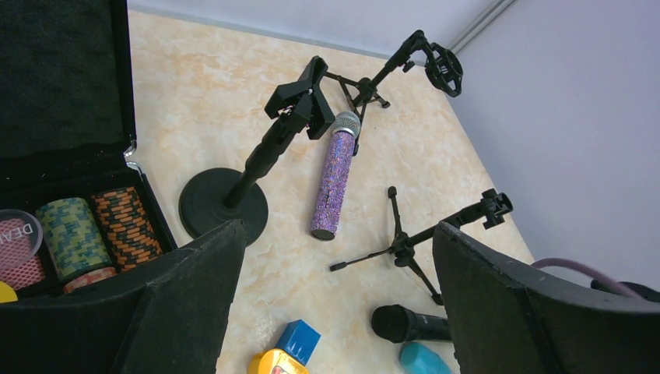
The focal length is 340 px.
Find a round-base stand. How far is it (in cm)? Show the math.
Pixel: (205, 213)
Endpoints: (180, 199), (268, 210)
Apparent size = √((268 - 180)² + (210 - 199)²) = 89 px
Actual size ≈ 10.7 cm
Distance from the camera = focal length · actual size / apparent size = 340 · 10.7 / 89 = 40.9 cm
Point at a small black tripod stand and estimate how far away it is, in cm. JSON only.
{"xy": [493, 206], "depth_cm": 40.7}
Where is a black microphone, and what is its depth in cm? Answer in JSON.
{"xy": [399, 325], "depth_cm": 43.9}
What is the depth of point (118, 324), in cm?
6.5
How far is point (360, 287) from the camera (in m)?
0.487
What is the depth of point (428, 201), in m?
0.666
